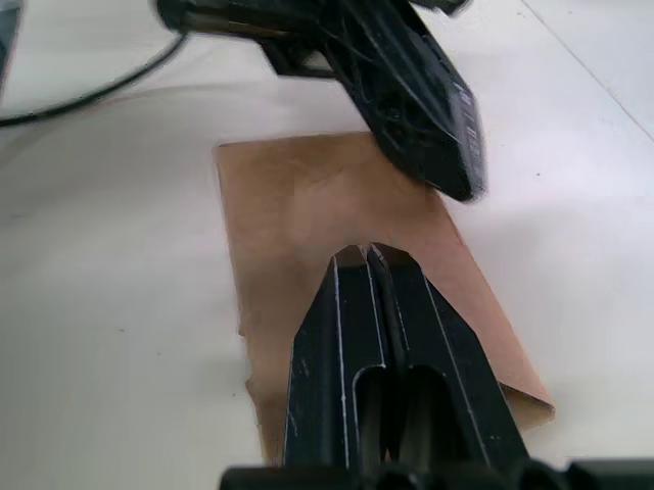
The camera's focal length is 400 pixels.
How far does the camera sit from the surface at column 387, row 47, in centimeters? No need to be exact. I'd estimate 11 centimeters.
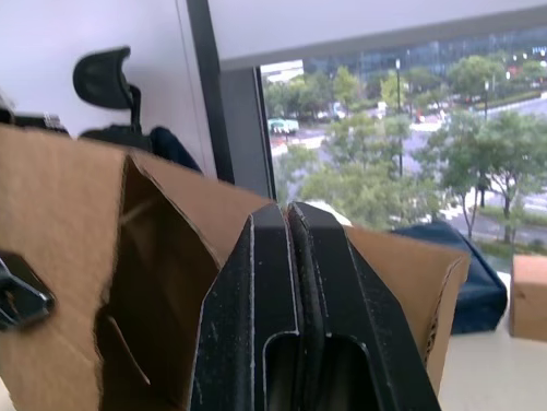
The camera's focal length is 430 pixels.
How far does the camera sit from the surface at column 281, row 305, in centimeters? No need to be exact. I'd estimate 7 centimeters.
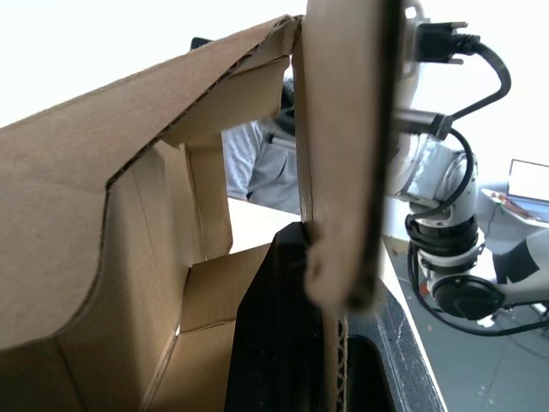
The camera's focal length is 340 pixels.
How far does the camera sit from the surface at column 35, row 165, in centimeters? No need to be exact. I'd estimate 6 centimeters.
